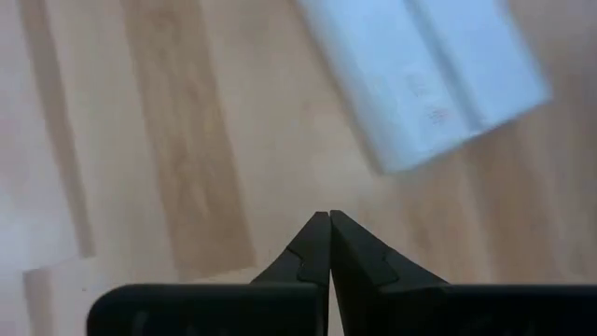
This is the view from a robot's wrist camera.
Comparing how far the spot at pixel (548, 14) and the packet @ (424, 79) are from the camera, the farther is the spot at pixel (548, 14).
Looking through the camera, the spot at pixel (561, 72) is about 18.1 centimetres away.
In camera coordinates, the spot at pixel (185, 60) has a depth of 18.0 centimetres.
The scene depth at the spot at pixel (107, 24) is 18.0 centimetres.
Going straight from the packet @ (424, 79) to the spot at pixel (561, 72) covers 10.3 centimetres.
Looking through the camera, the spot at pixel (473, 230) is about 17.6 centimetres away.
